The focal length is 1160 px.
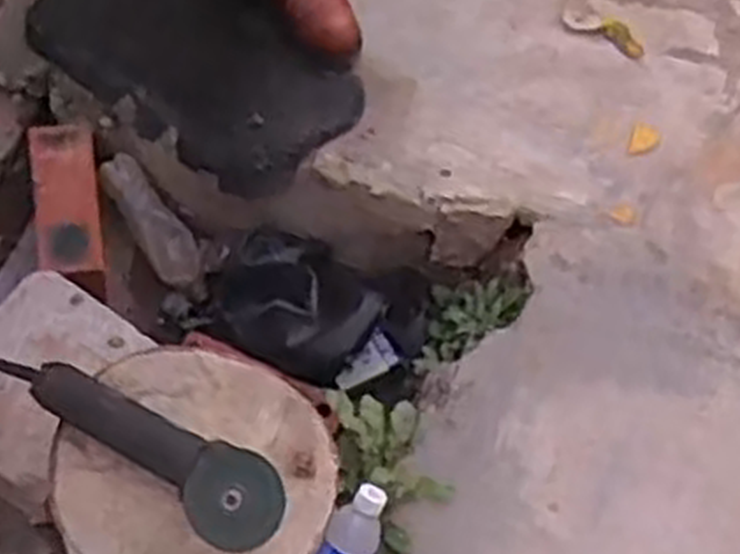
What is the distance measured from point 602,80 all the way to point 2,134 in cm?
86.2

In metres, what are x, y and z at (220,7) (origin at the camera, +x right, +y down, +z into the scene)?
(-0.214, -0.383, 1.667)

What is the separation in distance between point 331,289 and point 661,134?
1.561 ft

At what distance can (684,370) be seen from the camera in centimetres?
140.1

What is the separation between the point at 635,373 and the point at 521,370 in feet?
0.43

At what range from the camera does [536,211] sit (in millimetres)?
1516

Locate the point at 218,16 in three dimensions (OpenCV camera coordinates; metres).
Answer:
(-0.217, -0.371, 1.668)

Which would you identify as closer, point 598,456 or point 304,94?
point 598,456

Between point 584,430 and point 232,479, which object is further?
point 584,430

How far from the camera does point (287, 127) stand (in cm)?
156.5

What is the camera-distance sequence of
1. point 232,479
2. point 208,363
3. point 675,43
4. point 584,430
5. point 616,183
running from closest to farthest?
point 232,479 < point 208,363 < point 584,430 < point 616,183 < point 675,43

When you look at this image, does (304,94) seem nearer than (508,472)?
No

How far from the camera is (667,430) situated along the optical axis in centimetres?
136.1

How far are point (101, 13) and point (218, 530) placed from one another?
0.92 meters

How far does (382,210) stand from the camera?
5.077 ft

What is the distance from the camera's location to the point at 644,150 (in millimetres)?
1563

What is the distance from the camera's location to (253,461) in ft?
3.51

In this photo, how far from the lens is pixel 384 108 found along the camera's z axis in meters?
1.62

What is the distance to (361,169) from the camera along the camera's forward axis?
1546 millimetres

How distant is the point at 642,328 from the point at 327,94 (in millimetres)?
530

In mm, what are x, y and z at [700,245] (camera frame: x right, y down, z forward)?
(411, -38, 1497)

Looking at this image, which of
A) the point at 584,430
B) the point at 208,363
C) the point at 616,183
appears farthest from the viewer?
the point at 616,183

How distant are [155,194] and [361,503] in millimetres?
584
